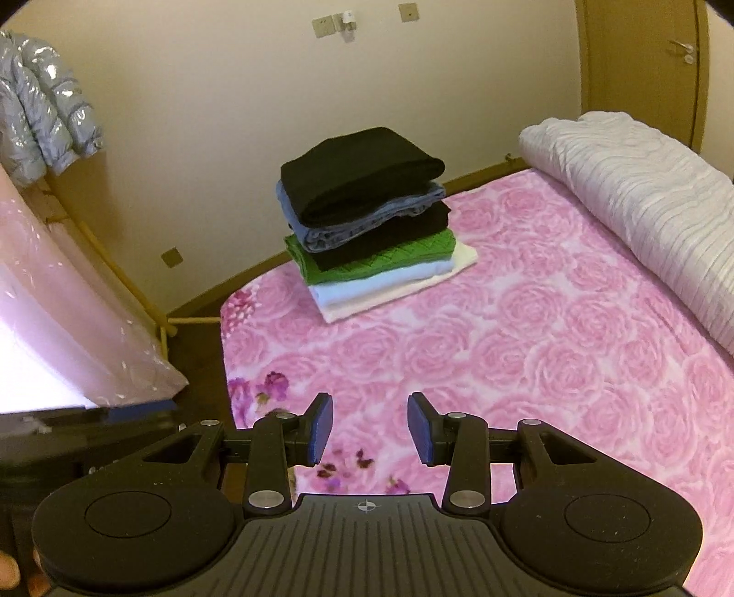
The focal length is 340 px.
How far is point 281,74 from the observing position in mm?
1077

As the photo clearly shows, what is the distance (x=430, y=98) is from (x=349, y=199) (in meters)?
1.342

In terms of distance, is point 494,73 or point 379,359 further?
point 494,73

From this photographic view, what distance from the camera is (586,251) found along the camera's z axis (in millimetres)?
620

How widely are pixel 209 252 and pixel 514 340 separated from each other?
143.9 centimetres

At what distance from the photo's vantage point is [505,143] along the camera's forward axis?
1.713 metres

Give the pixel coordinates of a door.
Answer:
(642, 69)

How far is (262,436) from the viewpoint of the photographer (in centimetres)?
8.1

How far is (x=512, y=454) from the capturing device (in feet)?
0.277

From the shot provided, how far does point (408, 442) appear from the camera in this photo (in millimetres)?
450

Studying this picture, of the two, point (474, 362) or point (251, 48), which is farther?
point (251, 48)

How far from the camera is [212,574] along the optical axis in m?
0.036

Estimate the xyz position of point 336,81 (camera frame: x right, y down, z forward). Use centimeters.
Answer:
(-14.5, -98.9, 117.8)

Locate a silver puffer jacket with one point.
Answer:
(41,133)

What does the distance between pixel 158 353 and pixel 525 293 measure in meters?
1.345

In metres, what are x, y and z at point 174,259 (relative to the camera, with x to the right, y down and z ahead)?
(-0.941, -0.276, 1.427)

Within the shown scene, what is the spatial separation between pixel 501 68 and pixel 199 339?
6.739ft

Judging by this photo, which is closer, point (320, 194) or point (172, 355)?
point (320, 194)

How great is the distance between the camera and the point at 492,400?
1.543 feet
